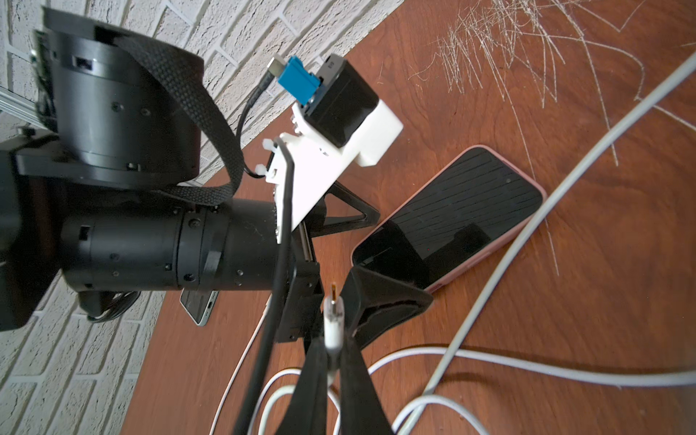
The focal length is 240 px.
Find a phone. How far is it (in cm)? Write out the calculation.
Location: (479, 200)
Edge pixels: (417, 191), (478, 261)
Apparent size = √((478 − 417)² + (261 − 191)²) = 93 px
True size ≈ 7.9 cm
Depth = focal length × true size / apparent size = 240 × 7.9 / 93 = 20.4 cm
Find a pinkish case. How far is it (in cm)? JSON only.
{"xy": [508, 236], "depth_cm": 16.9}
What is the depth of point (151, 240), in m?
0.130
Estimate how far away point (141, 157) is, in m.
0.115
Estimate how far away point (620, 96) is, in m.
0.158
